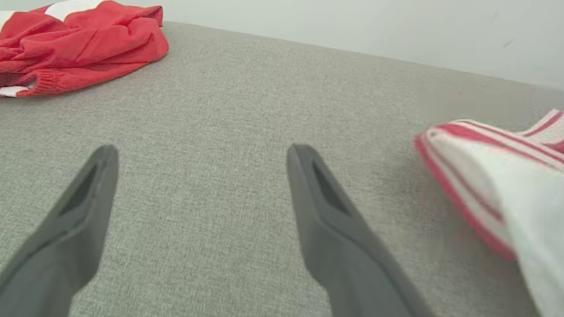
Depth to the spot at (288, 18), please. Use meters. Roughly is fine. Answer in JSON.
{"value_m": 0.65}
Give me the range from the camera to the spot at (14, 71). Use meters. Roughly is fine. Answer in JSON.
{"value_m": 0.29}
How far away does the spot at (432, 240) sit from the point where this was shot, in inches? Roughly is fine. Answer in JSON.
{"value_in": 10}
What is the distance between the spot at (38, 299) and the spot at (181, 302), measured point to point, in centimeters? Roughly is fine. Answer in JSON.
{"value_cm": 15}
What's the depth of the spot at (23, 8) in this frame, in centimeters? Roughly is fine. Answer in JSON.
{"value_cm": 65}
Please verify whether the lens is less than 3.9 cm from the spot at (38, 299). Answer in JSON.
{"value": false}
